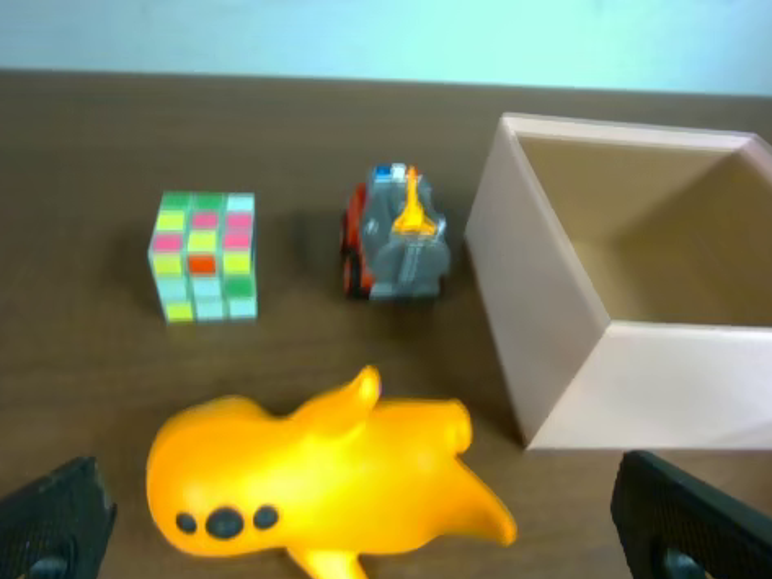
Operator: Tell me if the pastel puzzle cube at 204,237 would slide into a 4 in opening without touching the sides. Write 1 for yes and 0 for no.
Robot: 1
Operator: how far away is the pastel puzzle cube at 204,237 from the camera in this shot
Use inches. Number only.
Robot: 11.2
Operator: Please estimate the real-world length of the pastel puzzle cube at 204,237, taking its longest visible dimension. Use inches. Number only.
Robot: 3.0
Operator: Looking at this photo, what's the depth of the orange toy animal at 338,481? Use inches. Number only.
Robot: 7.9
